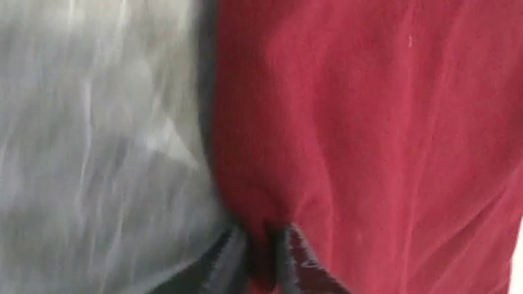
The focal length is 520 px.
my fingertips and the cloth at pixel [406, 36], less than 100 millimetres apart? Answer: yes
